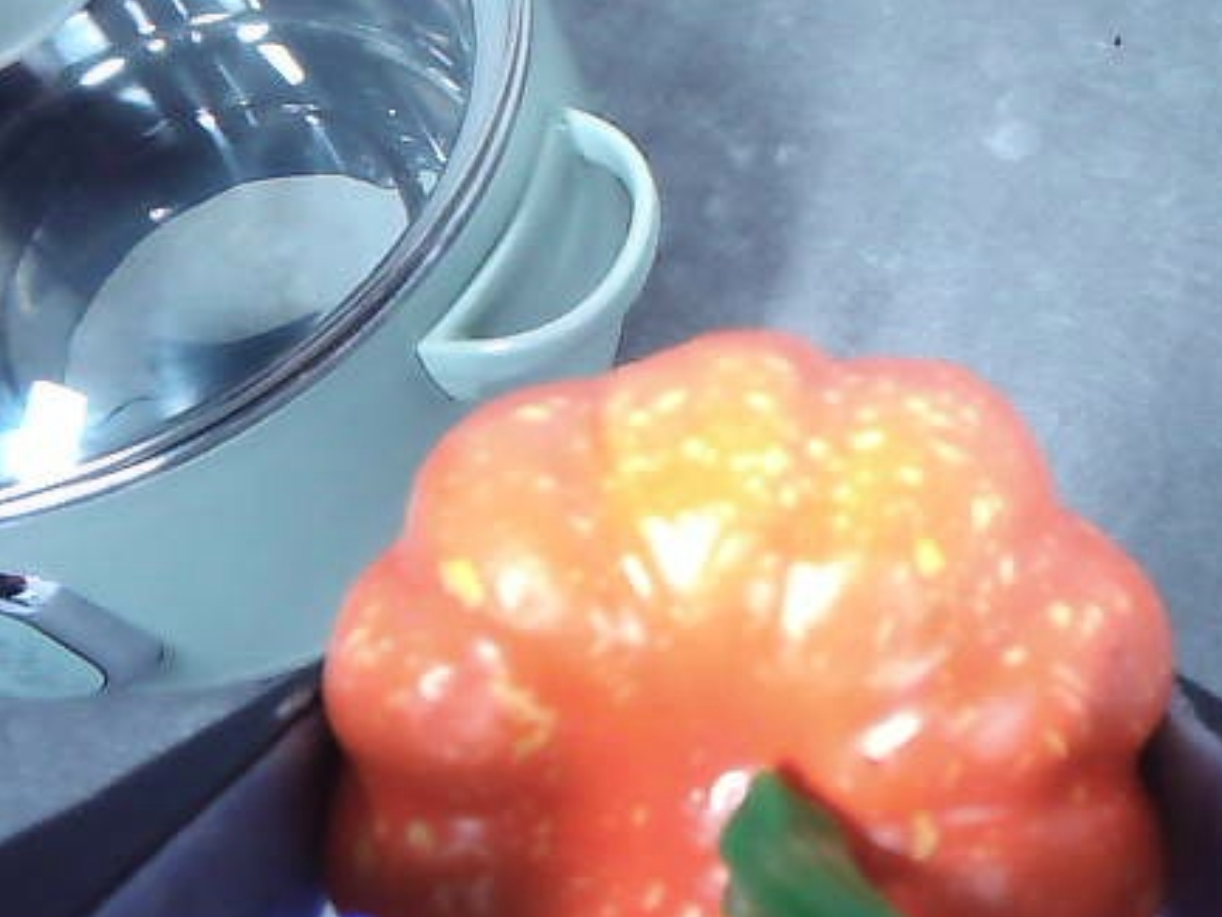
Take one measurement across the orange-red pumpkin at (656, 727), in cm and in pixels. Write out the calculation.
True span ≈ 7.2 cm
Edges: (337, 727), (1152, 727)
Span in the image = 1152 − 337 = 815 px
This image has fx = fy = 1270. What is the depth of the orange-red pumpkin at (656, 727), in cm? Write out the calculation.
Depth = focal length × true span ÷ span in the image = 1270 × 7.2 ÷ 815 = 11.2 cm
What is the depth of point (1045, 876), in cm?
10.6
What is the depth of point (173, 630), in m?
0.311
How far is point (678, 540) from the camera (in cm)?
10.5
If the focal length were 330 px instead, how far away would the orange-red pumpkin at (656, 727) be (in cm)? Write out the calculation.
Depth = focal length × true span ÷ span in the image = 330 × 7.2 ÷ 815 = 2.9 cm
